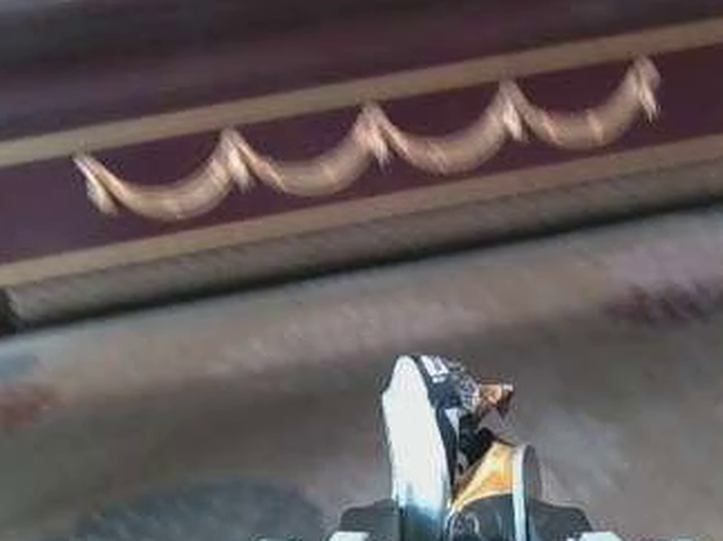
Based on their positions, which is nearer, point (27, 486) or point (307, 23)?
point (307, 23)

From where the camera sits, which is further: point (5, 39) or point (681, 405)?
point (681, 405)

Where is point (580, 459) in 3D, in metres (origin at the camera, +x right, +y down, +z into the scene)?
(0.226, 0.194, 0.876)

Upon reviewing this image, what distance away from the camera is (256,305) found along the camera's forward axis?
1807mm

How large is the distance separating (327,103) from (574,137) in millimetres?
197

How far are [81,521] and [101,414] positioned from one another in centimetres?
35.6

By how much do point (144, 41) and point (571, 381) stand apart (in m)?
0.680

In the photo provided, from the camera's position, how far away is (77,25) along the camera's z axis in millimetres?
637

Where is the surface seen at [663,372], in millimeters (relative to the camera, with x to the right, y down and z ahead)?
(378, 127, 1066)

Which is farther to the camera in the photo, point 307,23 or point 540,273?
point 540,273

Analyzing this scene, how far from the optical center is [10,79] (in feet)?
2.160

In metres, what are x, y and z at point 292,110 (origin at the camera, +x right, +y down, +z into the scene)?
(-0.051, -0.121, 0.679)

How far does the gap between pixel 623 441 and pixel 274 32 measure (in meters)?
0.546

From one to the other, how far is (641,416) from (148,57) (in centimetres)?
63.1

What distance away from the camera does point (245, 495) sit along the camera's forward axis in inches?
37.14

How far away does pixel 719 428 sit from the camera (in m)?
0.885

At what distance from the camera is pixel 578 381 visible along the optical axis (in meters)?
1.084

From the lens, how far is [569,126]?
2.281 feet

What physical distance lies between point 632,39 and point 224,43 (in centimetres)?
31.1

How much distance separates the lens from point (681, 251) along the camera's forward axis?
1.624 meters

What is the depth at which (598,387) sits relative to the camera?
1.055 meters

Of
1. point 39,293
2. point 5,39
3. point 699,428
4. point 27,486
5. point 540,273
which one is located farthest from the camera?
point 39,293

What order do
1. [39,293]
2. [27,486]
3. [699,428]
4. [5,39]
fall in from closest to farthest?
1. [5,39]
2. [699,428]
3. [27,486]
4. [39,293]
